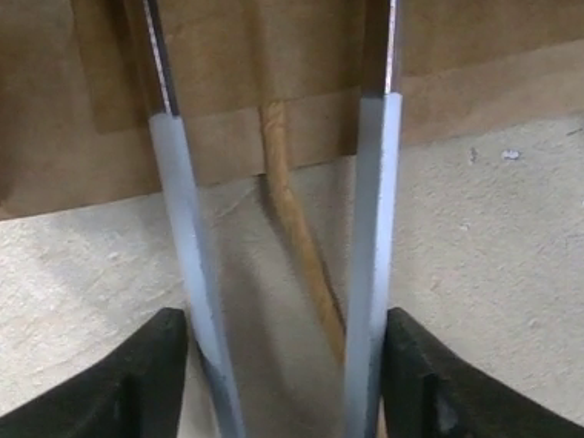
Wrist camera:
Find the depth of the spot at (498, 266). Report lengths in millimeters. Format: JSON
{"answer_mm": 147}
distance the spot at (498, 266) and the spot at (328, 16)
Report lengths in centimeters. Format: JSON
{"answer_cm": 6.6}
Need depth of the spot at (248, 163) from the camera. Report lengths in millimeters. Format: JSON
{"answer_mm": 148}
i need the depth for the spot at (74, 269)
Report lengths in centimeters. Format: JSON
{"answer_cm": 15.4}
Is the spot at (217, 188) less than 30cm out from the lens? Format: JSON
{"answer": true}
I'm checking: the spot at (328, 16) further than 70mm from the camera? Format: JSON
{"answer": true}
